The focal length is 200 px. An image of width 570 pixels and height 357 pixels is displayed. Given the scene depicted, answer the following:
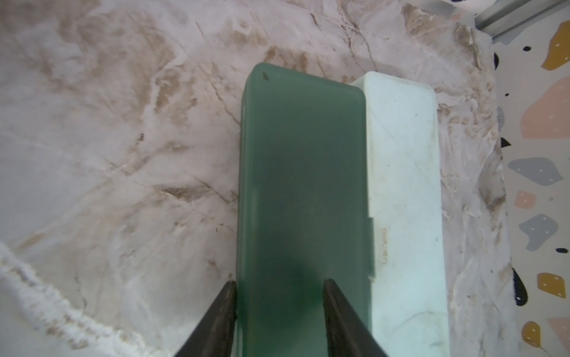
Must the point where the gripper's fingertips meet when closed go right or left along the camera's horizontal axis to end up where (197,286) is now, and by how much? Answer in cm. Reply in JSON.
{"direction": "left", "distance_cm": 4.3}

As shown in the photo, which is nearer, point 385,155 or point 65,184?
point 65,184

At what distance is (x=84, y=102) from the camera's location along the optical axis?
3.63 inches

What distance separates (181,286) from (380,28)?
0.218m

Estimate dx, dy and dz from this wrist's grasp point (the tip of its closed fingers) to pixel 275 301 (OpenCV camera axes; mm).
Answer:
(-3, -1, -9)

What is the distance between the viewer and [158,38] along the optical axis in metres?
0.105

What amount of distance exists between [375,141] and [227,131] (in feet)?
0.292

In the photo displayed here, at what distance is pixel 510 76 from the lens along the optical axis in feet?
0.850

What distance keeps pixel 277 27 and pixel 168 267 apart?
0.477ft

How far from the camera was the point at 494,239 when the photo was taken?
7.80 inches

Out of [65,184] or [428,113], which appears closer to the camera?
[65,184]

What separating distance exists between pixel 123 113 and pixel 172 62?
35 millimetres

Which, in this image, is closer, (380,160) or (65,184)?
(65,184)

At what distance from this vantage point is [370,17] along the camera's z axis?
0.160m

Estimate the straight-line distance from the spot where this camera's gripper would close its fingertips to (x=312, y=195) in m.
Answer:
0.045

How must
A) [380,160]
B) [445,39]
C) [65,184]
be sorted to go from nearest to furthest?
1. [65,184]
2. [380,160]
3. [445,39]

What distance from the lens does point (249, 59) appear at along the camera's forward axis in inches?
4.79

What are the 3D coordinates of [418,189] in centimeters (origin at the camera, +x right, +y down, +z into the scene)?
(9.1, 0.7, 13.1)

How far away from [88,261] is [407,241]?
16.8 cm

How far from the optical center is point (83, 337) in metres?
0.086

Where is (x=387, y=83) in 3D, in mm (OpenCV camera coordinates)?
(69, -56, 129)

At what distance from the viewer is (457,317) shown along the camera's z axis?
169 millimetres

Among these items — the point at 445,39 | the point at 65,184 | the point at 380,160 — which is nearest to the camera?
the point at 65,184

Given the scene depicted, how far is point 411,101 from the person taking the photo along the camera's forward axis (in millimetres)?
135

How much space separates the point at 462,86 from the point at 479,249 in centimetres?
14.7

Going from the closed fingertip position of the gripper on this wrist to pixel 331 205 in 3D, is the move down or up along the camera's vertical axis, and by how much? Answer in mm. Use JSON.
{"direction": "up", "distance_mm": 37}

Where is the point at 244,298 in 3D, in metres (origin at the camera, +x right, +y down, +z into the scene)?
(-0.015, 0.047, 0.084)
